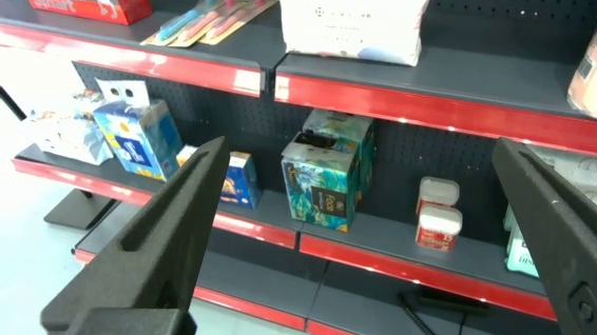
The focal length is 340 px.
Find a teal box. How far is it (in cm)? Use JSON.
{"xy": [139, 130], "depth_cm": 72.5}
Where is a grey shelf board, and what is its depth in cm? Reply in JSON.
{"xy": [254, 47], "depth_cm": 52.2}
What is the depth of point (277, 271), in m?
1.026
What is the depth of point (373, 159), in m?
0.852
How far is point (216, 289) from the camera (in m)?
0.982
